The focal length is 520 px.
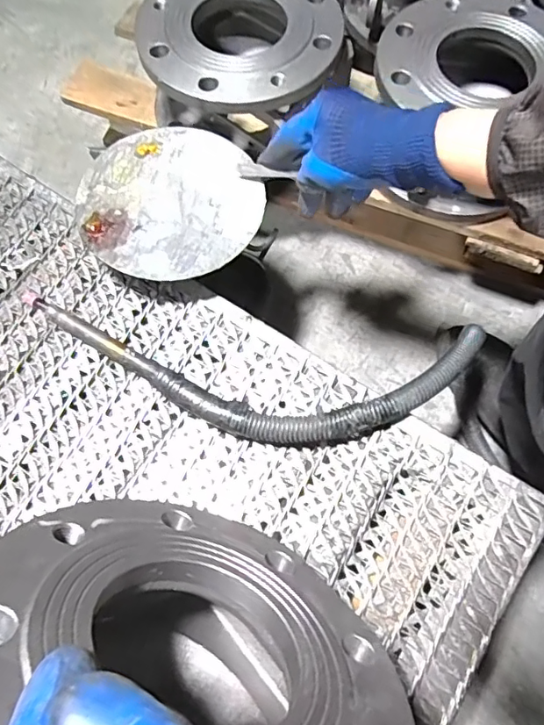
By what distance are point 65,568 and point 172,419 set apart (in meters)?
0.201

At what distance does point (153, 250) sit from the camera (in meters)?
0.451

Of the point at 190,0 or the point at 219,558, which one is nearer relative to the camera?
the point at 219,558

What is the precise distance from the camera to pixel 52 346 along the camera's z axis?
46.7cm

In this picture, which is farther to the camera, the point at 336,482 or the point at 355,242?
the point at 355,242

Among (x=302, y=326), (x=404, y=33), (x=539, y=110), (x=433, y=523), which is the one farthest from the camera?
(x=302, y=326)

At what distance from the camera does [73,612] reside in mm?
229

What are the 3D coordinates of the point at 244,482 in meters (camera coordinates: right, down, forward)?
(-0.022, 0.097, 0.422)

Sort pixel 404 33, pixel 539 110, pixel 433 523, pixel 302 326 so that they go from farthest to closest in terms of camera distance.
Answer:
1. pixel 302 326
2. pixel 404 33
3. pixel 433 523
4. pixel 539 110

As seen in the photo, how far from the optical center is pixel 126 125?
65.5 cm

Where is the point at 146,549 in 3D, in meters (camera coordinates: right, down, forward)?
(-0.069, 0.102, 0.284)

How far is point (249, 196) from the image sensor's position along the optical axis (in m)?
0.478

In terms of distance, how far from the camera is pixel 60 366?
0.461 metres

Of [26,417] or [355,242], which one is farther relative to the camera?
[355,242]

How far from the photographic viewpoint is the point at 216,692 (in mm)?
317

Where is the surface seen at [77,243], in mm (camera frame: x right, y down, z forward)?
(-188, -115, 504)

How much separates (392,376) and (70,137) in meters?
0.605

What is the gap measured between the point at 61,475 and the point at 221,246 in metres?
0.234

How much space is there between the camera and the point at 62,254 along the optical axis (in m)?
0.501

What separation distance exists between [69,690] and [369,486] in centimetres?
30.7

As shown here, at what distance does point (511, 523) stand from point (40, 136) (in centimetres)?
82.1

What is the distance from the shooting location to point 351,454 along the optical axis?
16.96 inches

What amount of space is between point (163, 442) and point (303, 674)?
231mm
